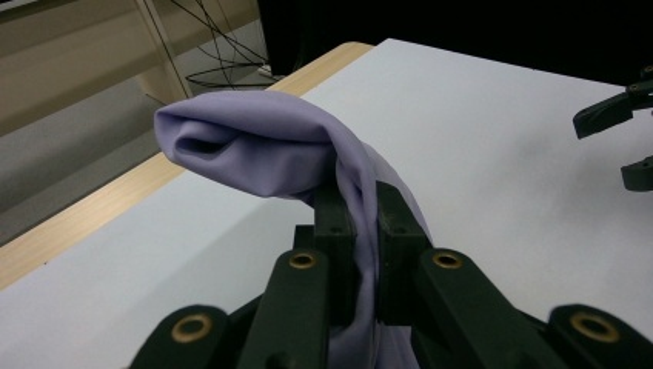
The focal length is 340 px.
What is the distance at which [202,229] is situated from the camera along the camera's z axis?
34.0 centimetres

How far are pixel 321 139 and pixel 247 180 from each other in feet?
0.091

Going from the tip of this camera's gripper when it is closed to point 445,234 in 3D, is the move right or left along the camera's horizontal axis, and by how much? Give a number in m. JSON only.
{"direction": "right", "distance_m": 0.100}

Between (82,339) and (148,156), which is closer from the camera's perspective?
(82,339)

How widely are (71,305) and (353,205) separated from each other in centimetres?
32.5

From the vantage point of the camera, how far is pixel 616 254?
0.271 meters

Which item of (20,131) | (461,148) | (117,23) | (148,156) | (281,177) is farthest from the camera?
(20,131)

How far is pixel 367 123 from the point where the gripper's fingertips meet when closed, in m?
0.339

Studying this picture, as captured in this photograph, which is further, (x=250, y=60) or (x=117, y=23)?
(x=250, y=60)

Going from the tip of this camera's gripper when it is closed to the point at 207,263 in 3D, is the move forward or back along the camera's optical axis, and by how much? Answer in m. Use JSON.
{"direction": "forward", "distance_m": 0.196}

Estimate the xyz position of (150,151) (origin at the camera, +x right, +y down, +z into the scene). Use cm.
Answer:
(-86.4, -16.7, 163.5)

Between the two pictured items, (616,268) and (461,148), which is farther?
(461,148)

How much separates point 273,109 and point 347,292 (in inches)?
2.21

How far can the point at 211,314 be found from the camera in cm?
6.1

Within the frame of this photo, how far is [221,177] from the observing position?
0.354ft

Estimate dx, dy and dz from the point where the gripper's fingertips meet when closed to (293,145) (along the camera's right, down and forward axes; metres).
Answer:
(-0.020, -0.021, -0.003)

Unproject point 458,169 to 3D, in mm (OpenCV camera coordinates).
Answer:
(143, -17, 361)

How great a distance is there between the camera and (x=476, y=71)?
0.501 meters

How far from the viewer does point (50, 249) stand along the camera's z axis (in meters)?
0.373

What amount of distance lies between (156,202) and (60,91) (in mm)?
1316

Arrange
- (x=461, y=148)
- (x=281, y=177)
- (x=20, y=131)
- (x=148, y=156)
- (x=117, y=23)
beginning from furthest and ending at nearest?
(x=20, y=131) → (x=148, y=156) → (x=117, y=23) → (x=461, y=148) → (x=281, y=177)

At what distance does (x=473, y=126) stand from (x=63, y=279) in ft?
1.547

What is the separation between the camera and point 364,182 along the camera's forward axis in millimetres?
94

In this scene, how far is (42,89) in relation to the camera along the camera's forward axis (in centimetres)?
125.9

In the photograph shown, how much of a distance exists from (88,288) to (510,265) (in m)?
0.375

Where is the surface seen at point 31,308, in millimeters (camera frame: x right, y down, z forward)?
(-264, 111, 298)

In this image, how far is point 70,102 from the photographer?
4.414 feet
